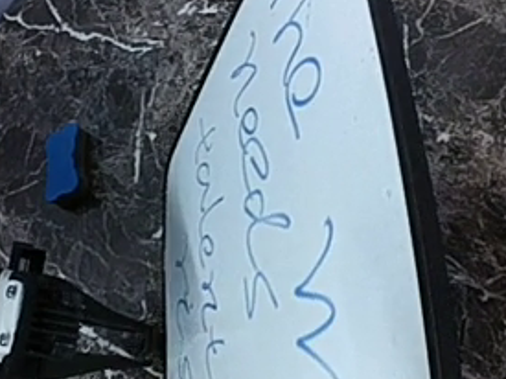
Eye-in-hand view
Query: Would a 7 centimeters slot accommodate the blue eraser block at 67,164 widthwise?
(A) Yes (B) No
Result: (A) Yes
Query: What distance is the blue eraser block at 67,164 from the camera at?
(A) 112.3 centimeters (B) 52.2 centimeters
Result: (B) 52.2 centimeters
